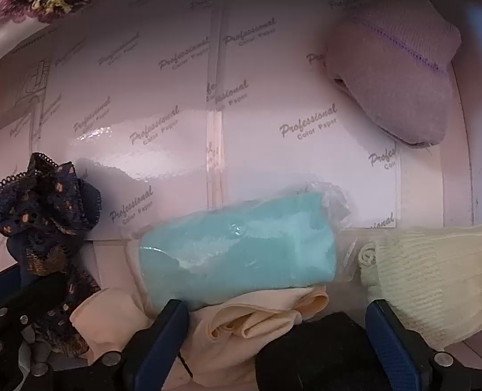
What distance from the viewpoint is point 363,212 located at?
333 mm

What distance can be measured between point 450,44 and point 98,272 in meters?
0.51

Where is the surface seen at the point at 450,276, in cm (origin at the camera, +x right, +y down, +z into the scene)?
(18.3, 7.0, 23.4)

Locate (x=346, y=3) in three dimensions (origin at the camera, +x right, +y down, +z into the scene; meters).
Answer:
(0.129, -0.260, 0.355)

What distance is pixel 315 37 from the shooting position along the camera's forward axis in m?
0.36

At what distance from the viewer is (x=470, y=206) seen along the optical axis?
31.3 centimetres

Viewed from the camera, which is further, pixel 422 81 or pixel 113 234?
pixel 113 234

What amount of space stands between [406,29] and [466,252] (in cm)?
23.2

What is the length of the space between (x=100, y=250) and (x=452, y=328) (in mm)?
408

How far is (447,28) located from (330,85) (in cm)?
15.9

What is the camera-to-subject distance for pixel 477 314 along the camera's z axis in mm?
226

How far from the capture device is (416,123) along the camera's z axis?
28.5 centimetres

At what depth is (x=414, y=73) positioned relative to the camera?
0.889 feet

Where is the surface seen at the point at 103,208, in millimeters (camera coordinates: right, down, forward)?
(-176, 13, 385)

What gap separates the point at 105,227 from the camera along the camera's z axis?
1.254ft

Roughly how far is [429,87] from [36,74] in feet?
1.82

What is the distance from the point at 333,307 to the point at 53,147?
16.91 inches

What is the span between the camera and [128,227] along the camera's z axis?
37.7 centimetres

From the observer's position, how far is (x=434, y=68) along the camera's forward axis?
0.27m
